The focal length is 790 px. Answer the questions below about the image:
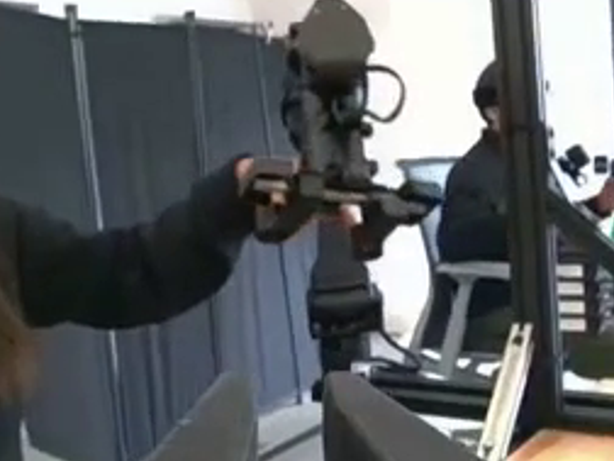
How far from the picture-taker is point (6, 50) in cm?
255.5

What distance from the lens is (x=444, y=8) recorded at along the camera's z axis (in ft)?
12.21

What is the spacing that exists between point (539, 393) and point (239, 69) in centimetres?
291.7

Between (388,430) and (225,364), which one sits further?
(225,364)

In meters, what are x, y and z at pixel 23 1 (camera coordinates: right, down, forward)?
(-1.034, -0.830, 2.836)

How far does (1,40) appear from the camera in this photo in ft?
8.34

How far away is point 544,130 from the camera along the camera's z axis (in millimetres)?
767

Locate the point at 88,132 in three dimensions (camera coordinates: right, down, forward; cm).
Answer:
(-79.4, -35.2, 283.5)

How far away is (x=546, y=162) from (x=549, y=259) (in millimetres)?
92

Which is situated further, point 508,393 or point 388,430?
point 508,393

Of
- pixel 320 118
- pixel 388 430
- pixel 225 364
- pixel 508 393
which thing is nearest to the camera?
pixel 388 430

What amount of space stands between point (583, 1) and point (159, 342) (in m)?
2.46

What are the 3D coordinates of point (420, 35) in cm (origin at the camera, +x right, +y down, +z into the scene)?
(50.2, -88.3, 373.9)

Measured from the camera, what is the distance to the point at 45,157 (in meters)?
2.65

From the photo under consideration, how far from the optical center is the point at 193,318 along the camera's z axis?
3.27 metres

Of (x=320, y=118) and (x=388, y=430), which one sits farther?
(x=320, y=118)

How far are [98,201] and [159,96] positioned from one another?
21.28 inches

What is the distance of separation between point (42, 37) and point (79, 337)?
105.4 centimetres

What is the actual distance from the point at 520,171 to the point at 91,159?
7.497 feet

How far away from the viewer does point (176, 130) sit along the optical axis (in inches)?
125.81

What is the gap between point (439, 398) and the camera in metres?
0.88

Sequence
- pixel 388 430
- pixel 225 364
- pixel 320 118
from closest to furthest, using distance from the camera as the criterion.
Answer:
1. pixel 388 430
2. pixel 320 118
3. pixel 225 364

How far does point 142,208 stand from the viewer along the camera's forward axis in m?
3.02
